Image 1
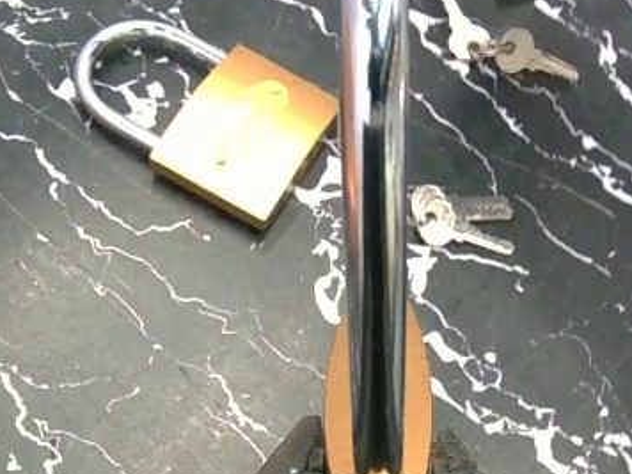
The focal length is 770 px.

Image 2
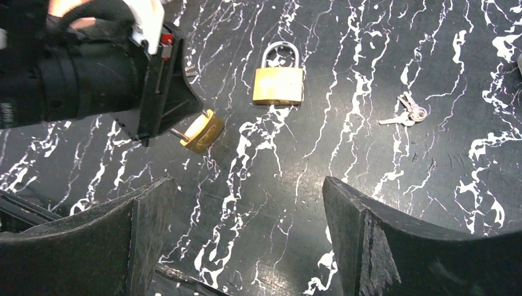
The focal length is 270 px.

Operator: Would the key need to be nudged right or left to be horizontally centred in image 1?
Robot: left
